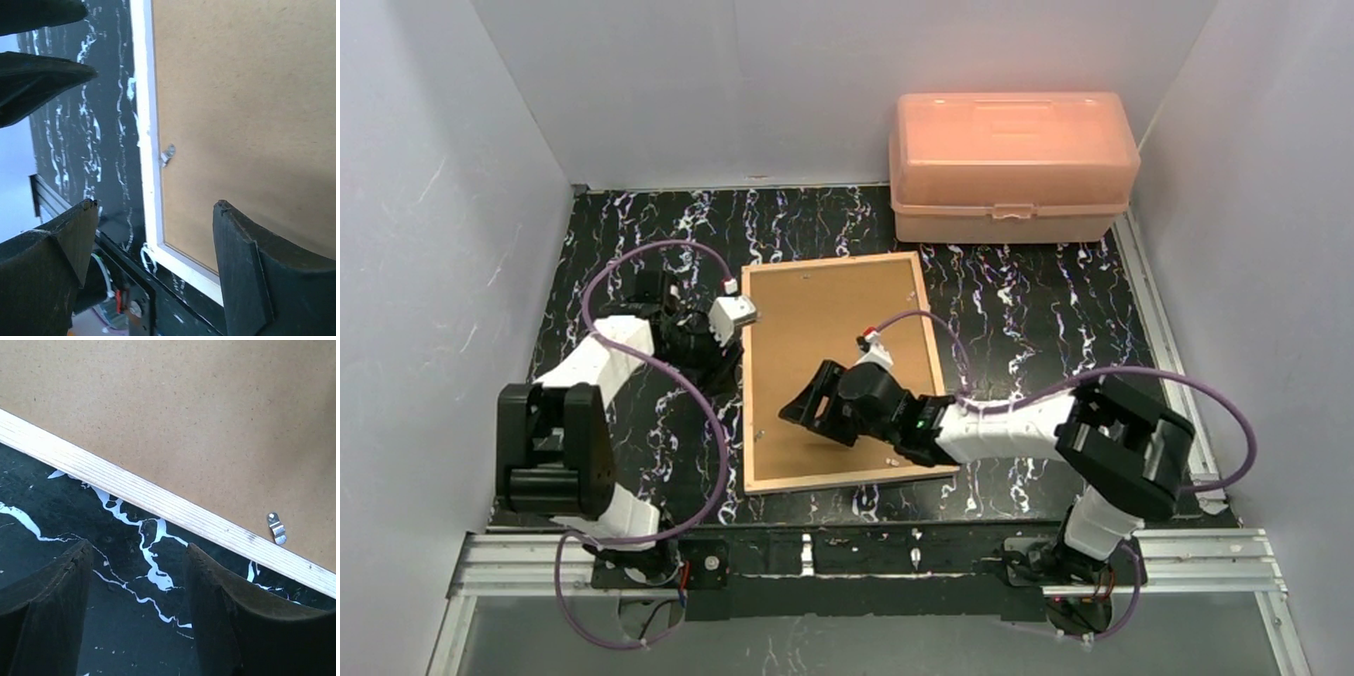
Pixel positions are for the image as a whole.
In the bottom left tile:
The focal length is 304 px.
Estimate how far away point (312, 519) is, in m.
0.20
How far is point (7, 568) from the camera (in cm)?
18.4
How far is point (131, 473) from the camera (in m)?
0.17
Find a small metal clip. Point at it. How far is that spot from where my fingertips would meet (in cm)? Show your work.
Where the fingertips would meet: at (136, 547), depth ~ 14.9 cm
Small metal clip: at (275, 527), depth ~ 19.4 cm
Forward = object depth - fingertip depth = 19.4 - 14.9 = 4.5 cm
Right of the fingertips ~ 8.9 cm
Down from the fingertips ~ -0.7 cm
Straight-line distance = sqrt(forward**2 + right**2 + down**2) = sqrt(4.5**2 + 8.9**2 + (-0.7)**2) = 10.0 cm
